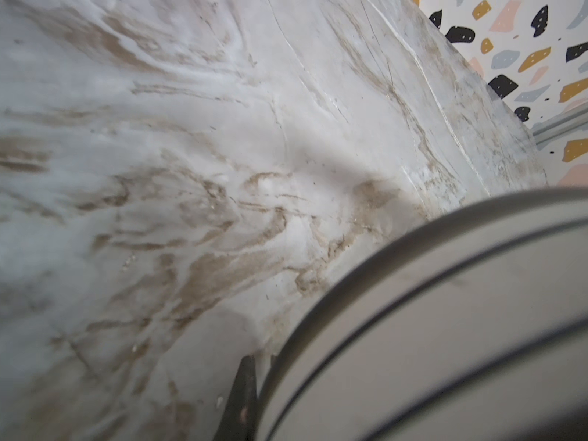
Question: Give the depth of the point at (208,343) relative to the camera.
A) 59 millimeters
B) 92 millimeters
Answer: B

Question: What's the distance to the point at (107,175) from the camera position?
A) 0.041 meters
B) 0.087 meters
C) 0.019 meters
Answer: B

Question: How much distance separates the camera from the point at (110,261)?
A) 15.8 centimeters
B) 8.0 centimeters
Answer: B

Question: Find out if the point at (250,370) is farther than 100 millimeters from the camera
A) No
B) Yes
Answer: A

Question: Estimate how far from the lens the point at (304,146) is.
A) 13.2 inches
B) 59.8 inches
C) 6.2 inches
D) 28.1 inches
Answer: C

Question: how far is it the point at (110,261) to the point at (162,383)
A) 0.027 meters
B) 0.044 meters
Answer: B

